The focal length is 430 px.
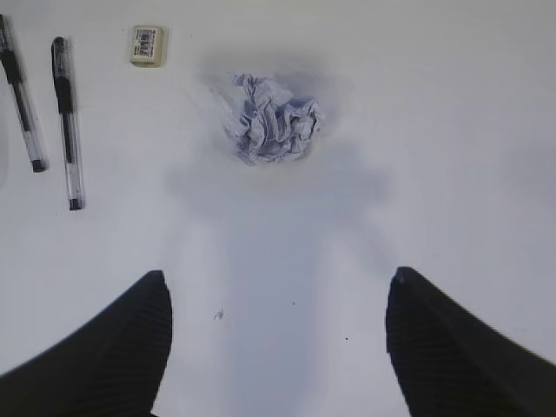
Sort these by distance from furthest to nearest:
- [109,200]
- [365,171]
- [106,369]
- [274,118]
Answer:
[109,200], [365,171], [274,118], [106,369]

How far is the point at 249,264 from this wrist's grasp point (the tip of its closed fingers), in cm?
20.5

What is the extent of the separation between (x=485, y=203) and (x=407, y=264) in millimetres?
70

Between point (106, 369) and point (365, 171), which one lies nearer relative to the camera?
point (106, 369)

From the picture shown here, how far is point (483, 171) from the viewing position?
0.311 m

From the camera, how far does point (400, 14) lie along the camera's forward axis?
33.8 cm

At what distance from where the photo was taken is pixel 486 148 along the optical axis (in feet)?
1.027

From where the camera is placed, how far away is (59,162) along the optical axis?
0.357m

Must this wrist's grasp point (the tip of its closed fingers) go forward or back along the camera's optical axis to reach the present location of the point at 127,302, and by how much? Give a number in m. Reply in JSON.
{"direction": "back", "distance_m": 0.025}

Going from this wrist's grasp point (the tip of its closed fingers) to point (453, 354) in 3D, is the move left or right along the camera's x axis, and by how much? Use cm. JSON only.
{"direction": "right", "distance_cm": 3.3}

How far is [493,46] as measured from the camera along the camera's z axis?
324mm

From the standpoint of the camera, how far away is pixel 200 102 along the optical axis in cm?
34.8

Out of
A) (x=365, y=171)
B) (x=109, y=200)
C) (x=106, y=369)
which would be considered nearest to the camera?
(x=106, y=369)

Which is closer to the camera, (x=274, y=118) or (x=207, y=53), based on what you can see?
(x=274, y=118)

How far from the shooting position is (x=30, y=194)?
0.356 metres

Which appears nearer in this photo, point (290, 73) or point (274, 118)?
point (274, 118)

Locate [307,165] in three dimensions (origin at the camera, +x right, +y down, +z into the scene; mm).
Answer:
(22, -20, 328)

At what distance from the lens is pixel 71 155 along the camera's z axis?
1.157 feet

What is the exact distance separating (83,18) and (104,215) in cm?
17.4

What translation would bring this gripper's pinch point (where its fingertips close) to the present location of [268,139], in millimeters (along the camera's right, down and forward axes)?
(-7, -63, 184)

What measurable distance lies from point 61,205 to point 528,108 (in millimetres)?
369

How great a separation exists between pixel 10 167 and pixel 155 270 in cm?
15.7

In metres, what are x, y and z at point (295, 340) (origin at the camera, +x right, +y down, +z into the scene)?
(0.012, 0.108, 0.311)

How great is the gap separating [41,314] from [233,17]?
0.285 meters

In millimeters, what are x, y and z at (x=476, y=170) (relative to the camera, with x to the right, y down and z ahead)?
(143, -15, 311)

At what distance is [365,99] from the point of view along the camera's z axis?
0.331 meters

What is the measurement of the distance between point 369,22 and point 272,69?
0.085 meters
